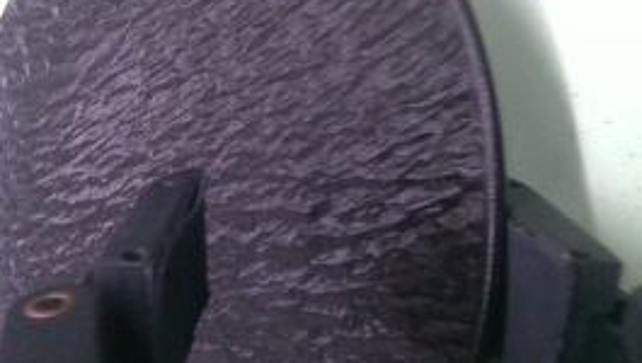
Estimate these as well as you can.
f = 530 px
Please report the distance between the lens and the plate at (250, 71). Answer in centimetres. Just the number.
12.9

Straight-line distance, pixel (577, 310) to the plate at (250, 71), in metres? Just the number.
0.089

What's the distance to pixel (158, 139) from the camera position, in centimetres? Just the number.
15.4

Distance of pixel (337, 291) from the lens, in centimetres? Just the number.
10.2

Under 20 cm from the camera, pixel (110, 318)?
Yep.

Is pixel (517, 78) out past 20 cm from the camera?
Nope.

